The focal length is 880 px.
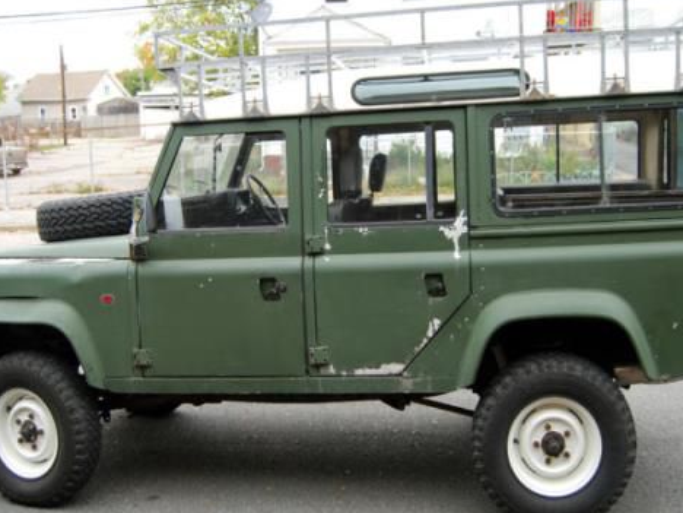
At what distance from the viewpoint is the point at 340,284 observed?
4405 millimetres

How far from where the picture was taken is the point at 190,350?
15.0 ft

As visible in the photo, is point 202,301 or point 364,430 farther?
point 364,430

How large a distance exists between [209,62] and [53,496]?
2447mm

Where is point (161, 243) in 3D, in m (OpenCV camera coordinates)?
(-0.94, -0.07, 4.60)

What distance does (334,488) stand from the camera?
4.96 meters

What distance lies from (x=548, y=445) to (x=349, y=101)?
1954 mm

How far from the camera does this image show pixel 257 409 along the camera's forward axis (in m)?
6.44

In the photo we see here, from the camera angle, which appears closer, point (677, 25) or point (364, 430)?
point (677, 25)

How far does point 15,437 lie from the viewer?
4860 mm

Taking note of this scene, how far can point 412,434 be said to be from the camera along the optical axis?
5.80 metres

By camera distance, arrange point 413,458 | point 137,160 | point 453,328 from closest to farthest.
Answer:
point 453,328 < point 413,458 < point 137,160

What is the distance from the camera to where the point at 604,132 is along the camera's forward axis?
434 cm

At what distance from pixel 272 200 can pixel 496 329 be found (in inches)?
52.0

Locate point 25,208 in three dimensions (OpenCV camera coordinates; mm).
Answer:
(-7866, -1200, 22011)

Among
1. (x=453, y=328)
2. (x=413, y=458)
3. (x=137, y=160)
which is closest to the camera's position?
(x=453, y=328)

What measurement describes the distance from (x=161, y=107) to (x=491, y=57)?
202 cm

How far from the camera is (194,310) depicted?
179 inches

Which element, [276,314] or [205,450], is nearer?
[276,314]

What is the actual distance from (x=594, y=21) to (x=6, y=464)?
64.6 feet

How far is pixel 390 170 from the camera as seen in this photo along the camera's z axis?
4.52 m

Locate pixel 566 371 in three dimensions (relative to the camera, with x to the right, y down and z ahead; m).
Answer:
(1.09, 0.56, 4.27)

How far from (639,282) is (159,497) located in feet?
9.20
